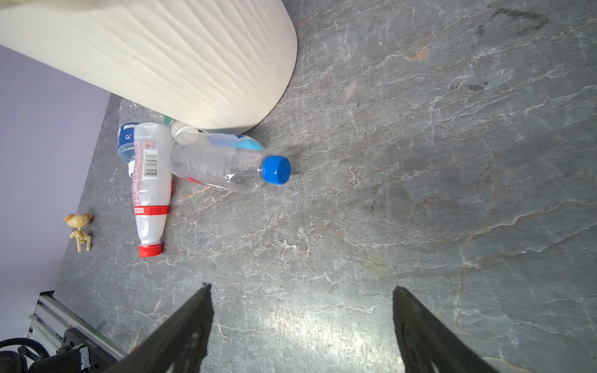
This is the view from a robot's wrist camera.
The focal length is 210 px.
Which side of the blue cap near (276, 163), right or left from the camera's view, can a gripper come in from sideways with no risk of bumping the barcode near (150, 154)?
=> Right.
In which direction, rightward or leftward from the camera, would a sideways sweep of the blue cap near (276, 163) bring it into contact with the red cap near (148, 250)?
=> Leftward.
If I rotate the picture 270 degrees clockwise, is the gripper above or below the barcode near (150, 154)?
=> Above.
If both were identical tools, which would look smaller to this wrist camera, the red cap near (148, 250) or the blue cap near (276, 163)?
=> The red cap.
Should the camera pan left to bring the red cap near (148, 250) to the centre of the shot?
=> Yes.
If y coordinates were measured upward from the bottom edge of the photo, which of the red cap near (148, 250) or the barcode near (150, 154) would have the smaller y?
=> The red cap.
